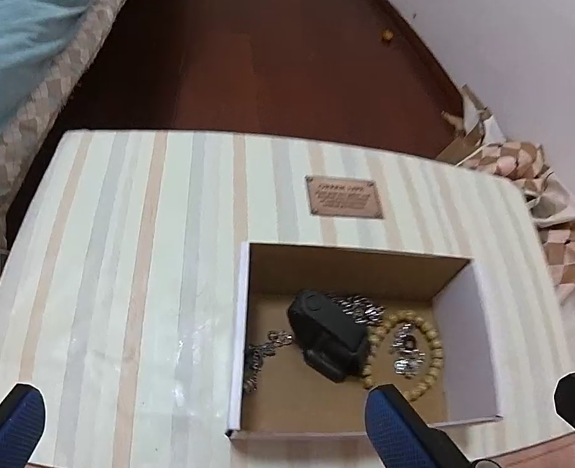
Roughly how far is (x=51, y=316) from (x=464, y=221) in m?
0.413

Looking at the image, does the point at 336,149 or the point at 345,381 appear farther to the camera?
the point at 336,149

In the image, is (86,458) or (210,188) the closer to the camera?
(86,458)

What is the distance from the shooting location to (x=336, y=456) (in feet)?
0.814

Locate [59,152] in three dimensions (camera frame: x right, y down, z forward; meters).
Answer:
(-0.243, -0.096, 0.369)

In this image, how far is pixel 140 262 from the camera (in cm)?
31.0

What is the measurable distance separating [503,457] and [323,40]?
156.6 centimetres

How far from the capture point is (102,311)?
0.917 ft

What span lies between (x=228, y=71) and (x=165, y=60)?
0.237m

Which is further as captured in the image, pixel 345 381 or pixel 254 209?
pixel 254 209

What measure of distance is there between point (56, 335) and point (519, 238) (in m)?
0.483

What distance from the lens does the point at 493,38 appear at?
1.030 meters

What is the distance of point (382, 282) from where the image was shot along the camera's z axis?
300mm

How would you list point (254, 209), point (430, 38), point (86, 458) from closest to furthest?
1. point (86, 458)
2. point (254, 209)
3. point (430, 38)

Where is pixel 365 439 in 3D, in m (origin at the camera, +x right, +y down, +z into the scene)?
(0.064, 0.148, 0.258)

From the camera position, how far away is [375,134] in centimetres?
116.8

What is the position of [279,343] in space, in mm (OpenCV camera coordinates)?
(-5, 82, 289)

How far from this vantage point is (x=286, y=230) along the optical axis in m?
0.350

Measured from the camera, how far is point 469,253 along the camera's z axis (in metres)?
0.374

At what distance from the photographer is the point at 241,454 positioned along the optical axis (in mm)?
239

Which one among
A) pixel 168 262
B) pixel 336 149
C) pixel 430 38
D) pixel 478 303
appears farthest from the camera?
pixel 430 38

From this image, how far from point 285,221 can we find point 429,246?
0.472 feet

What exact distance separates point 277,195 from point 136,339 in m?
0.185
